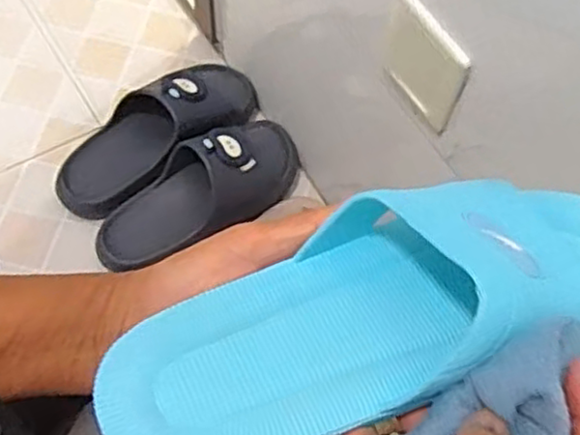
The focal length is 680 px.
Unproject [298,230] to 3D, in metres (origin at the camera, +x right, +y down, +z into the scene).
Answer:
(0.004, 0.006, 0.305)

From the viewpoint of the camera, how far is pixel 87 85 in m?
0.994

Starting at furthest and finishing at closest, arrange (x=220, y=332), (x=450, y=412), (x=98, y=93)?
(x=98, y=93) > (x=220, y=332) > (x=450, y=412)

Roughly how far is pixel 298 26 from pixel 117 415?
0.790 metres

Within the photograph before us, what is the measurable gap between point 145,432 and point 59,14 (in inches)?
36.72

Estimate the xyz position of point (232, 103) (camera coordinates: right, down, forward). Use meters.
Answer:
(-0.073, -0.146, 0.912)

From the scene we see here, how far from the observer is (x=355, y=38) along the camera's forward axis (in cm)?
93.1

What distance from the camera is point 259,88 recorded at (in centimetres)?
101.7

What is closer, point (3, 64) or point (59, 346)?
point (59, 346)

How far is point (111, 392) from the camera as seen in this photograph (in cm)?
26.1

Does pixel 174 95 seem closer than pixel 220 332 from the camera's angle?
No

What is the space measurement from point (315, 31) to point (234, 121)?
0.572 feet

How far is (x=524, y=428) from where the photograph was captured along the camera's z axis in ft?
0.776

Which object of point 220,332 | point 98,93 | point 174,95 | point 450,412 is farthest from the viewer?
point 98,93

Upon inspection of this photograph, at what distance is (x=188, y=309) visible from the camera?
0.940 feet

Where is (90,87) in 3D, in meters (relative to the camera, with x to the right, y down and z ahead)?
(-0.276, -0.179, 0.993)

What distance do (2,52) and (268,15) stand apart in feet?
1.267

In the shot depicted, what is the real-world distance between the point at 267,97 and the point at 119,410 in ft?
2.635

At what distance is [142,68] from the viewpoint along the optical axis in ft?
3.309

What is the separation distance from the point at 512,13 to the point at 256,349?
742 millimetres

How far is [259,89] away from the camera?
1016 millimetres

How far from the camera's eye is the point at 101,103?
981 mm

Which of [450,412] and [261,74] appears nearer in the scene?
[450,412]
